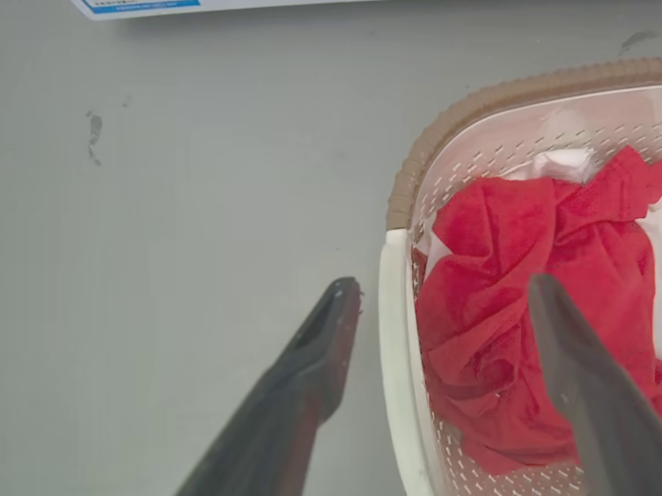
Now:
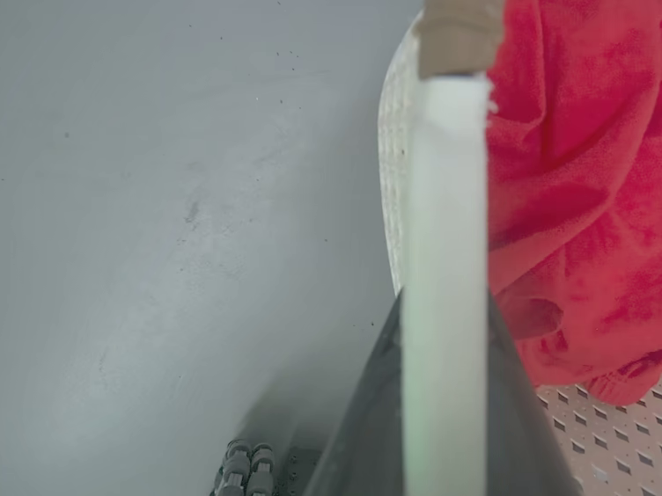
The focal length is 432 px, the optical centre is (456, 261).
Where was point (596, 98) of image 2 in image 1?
moved
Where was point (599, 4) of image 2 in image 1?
moved
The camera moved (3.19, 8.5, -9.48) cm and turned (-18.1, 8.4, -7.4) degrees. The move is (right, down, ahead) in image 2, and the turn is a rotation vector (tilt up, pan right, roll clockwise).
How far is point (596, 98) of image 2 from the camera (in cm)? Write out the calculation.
In image 1: it moved, so can't triangulate
Estimated depth: about 15.2 cm
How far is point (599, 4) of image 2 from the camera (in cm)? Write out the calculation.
In image 1: it moved, so can't triangulate
Estimated depth: about 14.8 cm
